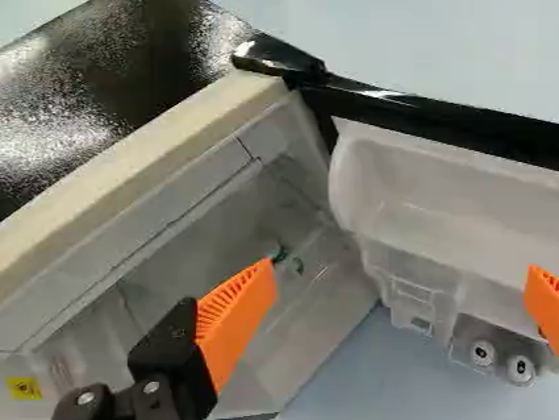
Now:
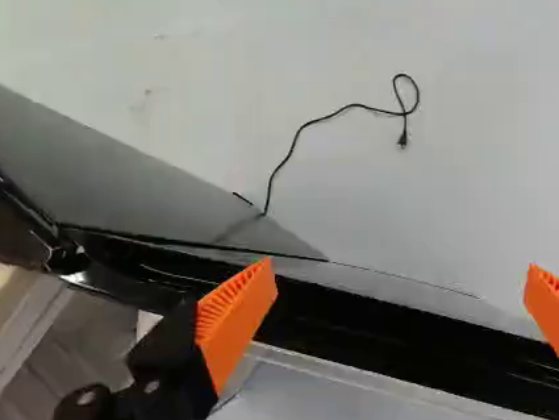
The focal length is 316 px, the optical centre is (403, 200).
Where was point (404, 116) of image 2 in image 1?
hidden
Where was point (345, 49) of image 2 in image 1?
hidden
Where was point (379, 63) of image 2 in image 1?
hidden
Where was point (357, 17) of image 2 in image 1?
[436, 92]
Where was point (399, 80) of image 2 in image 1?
hidden
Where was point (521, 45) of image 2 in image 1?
out of view
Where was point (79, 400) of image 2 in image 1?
on the gripper
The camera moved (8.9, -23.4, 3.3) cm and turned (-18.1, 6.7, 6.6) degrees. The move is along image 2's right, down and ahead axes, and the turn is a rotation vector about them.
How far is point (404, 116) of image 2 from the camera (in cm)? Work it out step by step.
Match in image 1: hidden, so can't triangulate
Depth ≈ 112.0 cm
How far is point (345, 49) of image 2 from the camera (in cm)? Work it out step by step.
Match in image 1: hidden, so can't triangulate
Depth ≈ 117.9 cm
